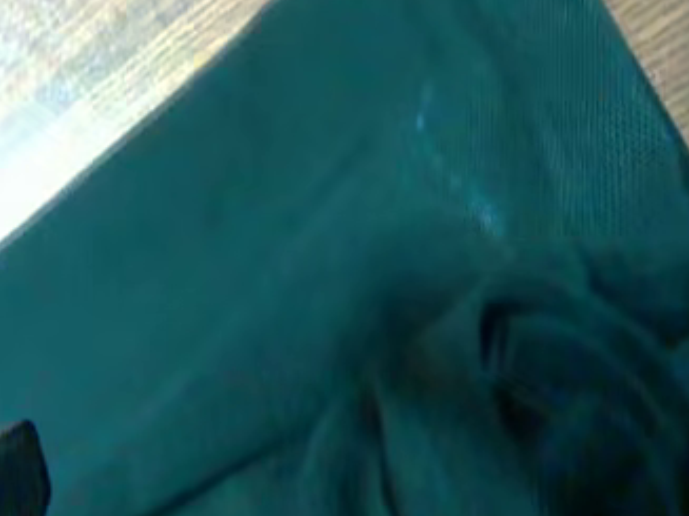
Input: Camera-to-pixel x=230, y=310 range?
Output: Roughly 16.8 cm.
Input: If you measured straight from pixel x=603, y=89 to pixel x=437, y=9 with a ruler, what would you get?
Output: Roughly 4.0 cm.
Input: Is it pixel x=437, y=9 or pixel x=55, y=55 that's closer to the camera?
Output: Pixel x=437, y=9.
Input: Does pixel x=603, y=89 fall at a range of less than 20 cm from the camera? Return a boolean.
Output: True
